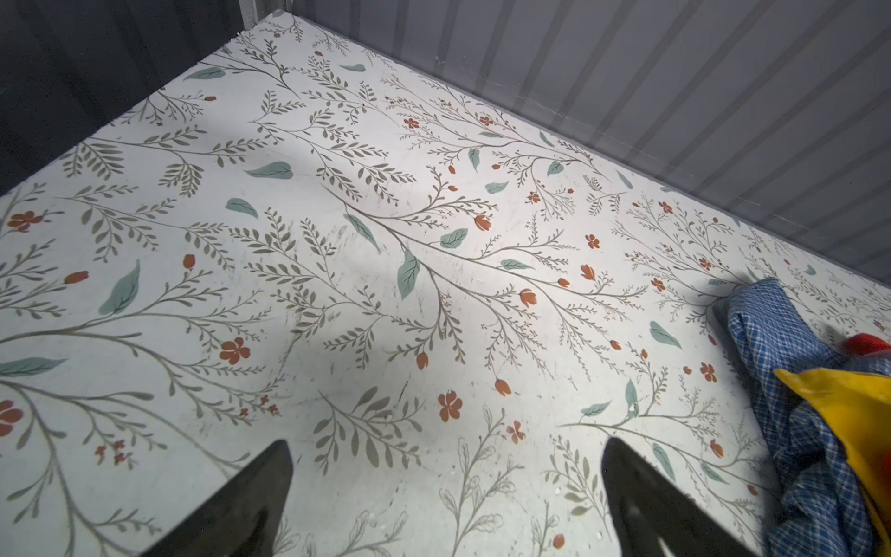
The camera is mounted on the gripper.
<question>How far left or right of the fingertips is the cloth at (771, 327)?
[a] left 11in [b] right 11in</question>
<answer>[b]</answer>
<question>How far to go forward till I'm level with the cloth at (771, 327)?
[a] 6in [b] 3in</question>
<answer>[a]</answer>
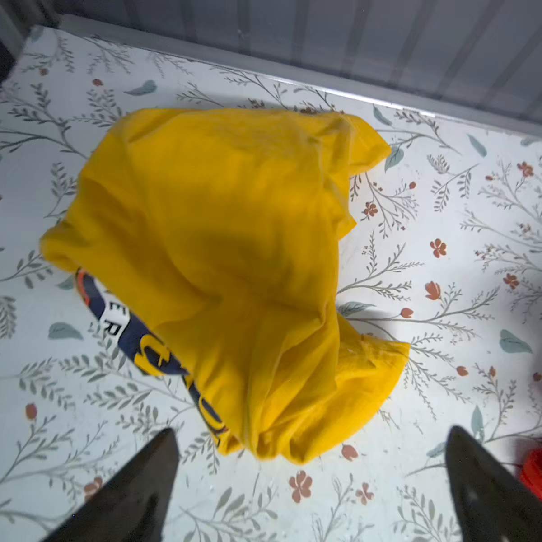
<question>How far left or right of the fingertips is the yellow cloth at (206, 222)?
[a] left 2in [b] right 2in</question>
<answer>[a]</answer>
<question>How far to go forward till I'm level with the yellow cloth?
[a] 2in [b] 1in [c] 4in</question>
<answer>[c]</answer>
